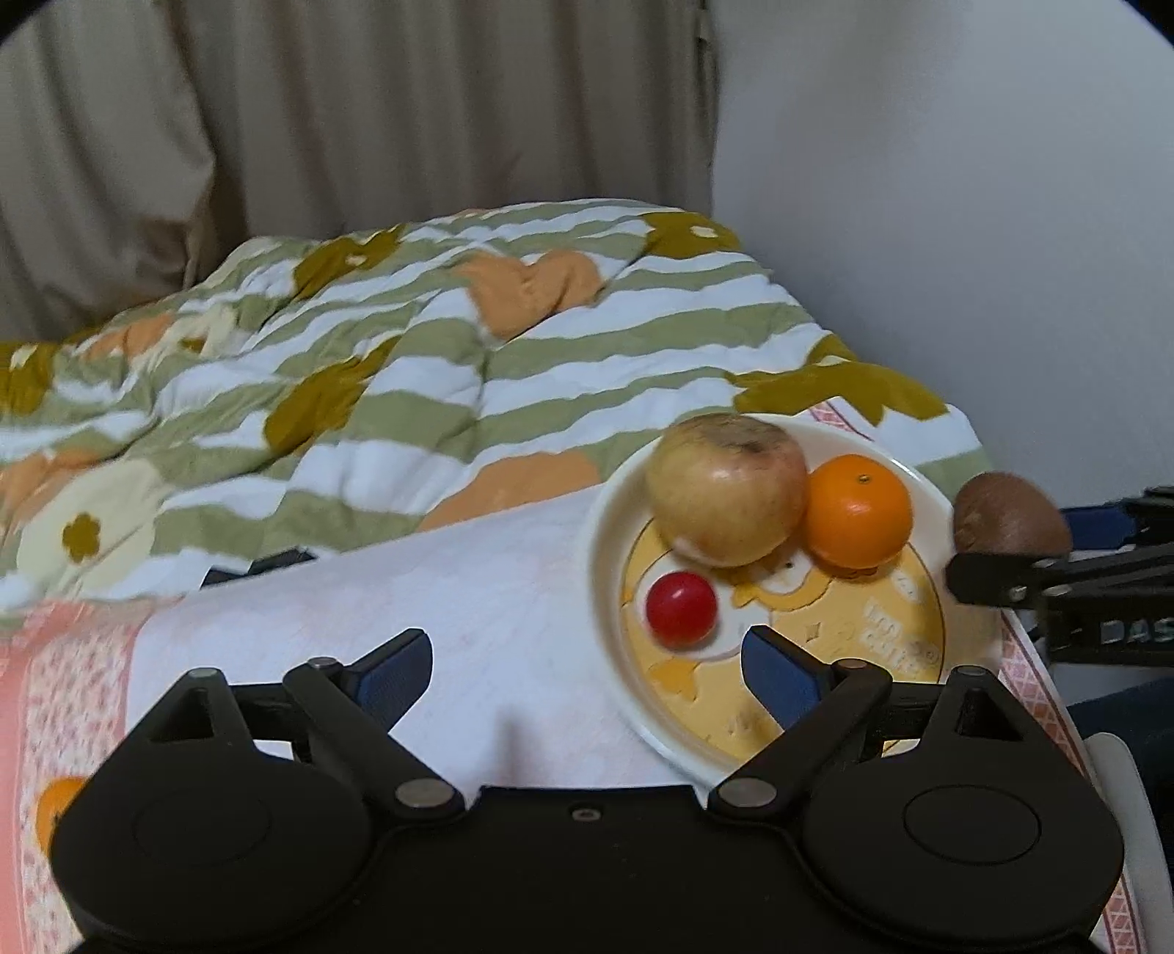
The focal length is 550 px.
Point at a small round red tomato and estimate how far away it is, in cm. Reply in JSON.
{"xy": [682, 601], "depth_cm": 21.5}
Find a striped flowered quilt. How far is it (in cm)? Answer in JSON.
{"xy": [348, 392], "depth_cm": 60.0}
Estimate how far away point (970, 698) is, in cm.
8.1
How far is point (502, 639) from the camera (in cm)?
24.1
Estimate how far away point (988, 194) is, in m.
0.48
